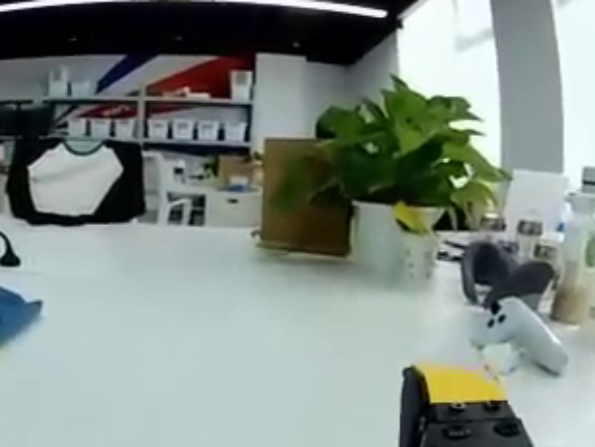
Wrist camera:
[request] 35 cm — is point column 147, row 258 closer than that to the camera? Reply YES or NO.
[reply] NO.
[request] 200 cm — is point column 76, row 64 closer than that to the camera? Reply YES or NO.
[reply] NO.
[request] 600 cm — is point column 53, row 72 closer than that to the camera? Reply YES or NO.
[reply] YES.
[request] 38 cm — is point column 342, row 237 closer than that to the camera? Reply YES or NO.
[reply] NO.
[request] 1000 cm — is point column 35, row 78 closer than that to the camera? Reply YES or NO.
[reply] YES.
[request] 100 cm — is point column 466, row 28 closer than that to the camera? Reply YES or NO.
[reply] NO.
